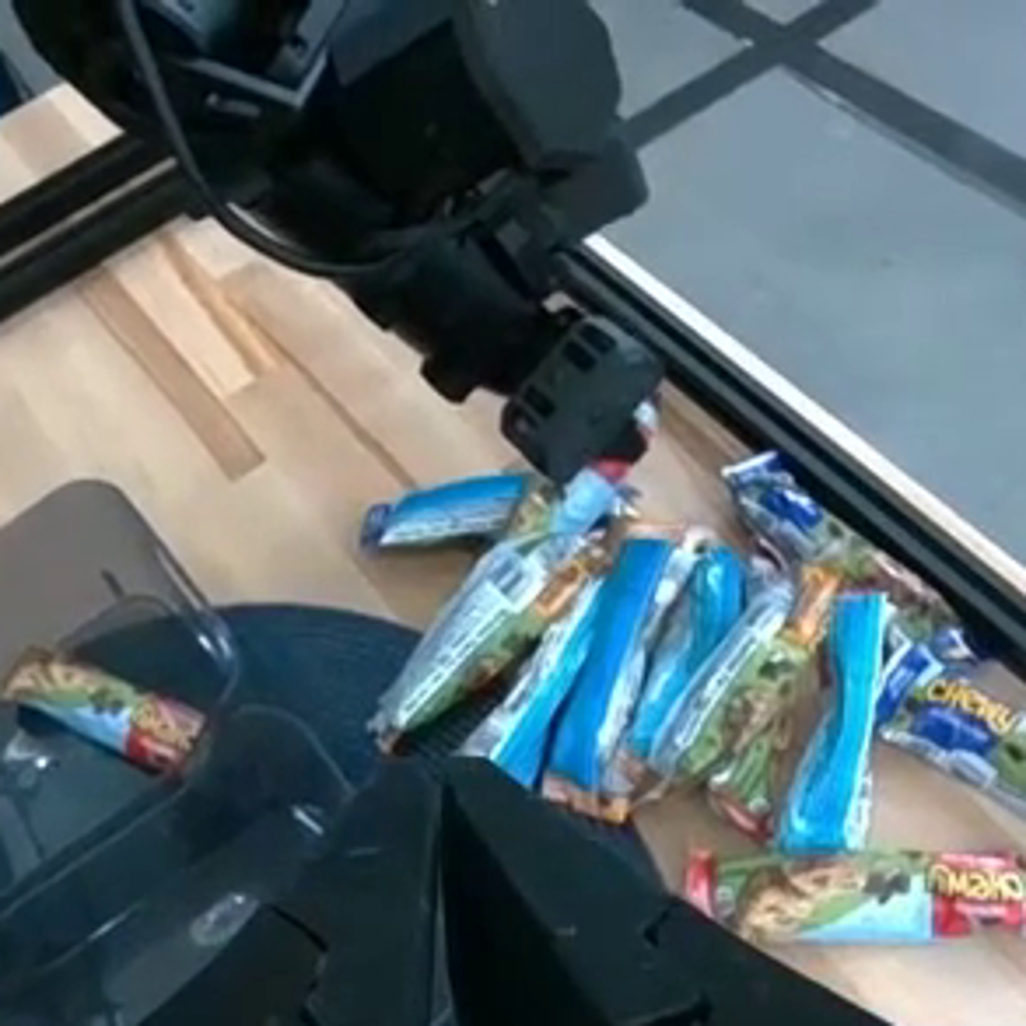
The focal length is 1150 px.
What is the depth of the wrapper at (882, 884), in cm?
41.7
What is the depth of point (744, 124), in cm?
184.5
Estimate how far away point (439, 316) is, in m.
0.427
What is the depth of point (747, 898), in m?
0.426
